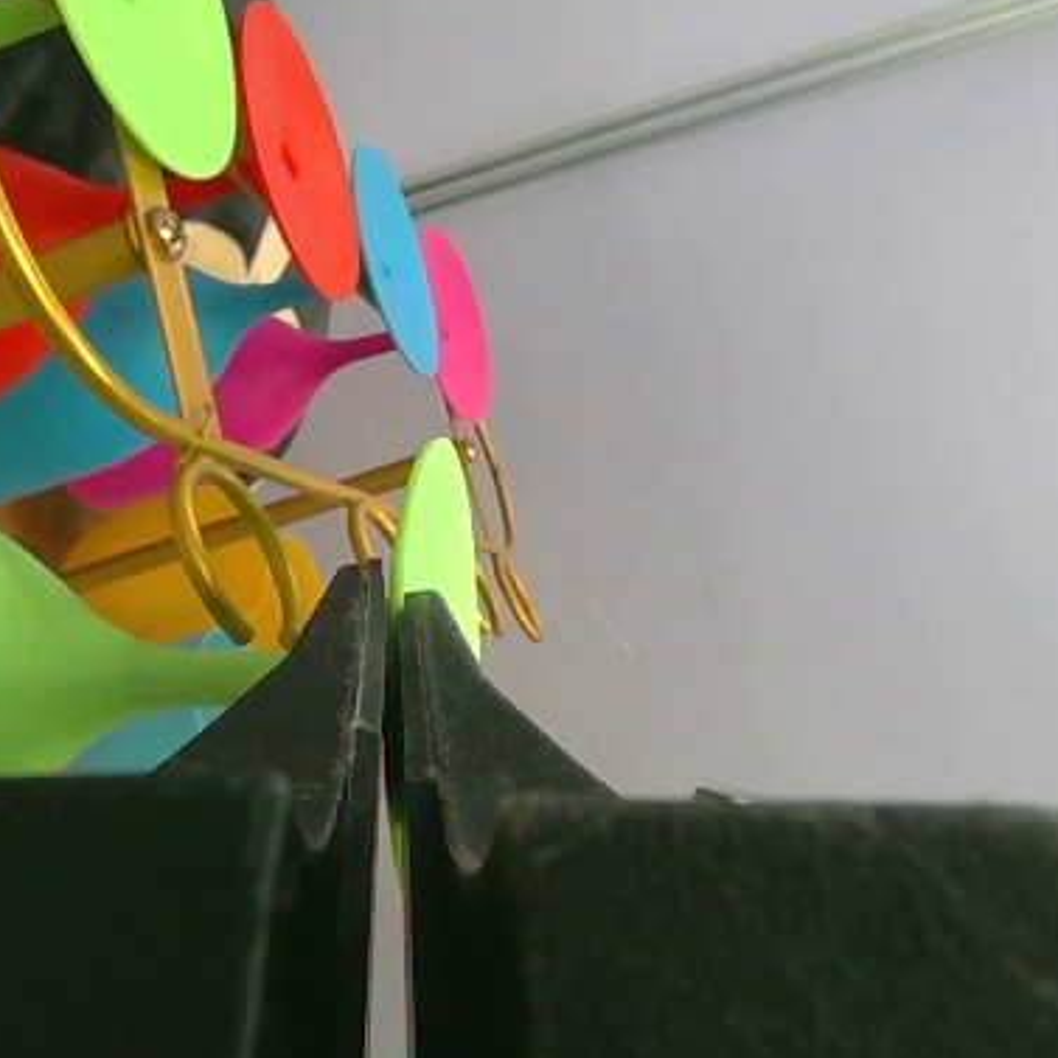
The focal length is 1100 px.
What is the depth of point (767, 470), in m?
0.91
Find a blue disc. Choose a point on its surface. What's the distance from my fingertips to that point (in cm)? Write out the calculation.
Where the fingertips would meet: pixel (393, 609), depth ≈ 14.9 cm
Blue disc: pixel (385, 217), depth ≈ 35.0 cm
Ahead = object depth − fingertip depth = 35.0 − 14.9 = 20.1 cm
Right of the fingertips ≈ -0.3 cm
Down from the fingertips ≈ -10.0 cm
Total distance = √(ahead² + right² + down²) = √(20.1² + (-0.3)² + (-10.0)²) = 22.5 cm
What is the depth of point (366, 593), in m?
0.14
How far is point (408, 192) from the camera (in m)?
1.07
